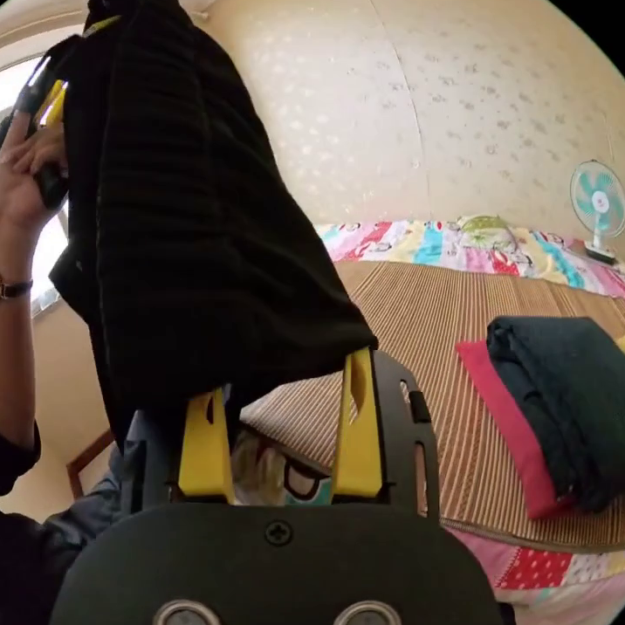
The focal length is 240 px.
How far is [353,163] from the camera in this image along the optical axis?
1500 mm

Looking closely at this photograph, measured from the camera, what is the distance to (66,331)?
0.882 m

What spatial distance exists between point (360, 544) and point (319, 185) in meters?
1.942

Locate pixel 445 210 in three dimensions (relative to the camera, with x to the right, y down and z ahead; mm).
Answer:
(812, -627, 1330)

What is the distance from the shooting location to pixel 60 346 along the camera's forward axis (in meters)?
0.858

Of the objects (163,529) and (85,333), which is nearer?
(163,529)

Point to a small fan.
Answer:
(599, 201)

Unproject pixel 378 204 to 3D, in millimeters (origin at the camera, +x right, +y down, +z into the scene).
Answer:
(446, -716, 1544)

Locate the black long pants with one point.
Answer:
(190,231)

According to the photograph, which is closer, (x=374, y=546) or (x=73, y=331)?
(x=374, y=546)

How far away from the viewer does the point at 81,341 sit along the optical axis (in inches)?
37.71

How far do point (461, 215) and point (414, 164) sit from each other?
15.90 inches

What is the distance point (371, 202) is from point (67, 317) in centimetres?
195.9

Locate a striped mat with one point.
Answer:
(426,310)

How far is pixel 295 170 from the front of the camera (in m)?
1.739

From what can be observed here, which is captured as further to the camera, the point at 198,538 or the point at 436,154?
the point at 436,154

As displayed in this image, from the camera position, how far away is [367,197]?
1.561 meters

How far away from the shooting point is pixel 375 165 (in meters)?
1.432

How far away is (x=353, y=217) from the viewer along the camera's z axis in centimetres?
166.5

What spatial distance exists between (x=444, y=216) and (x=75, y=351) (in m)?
2.291
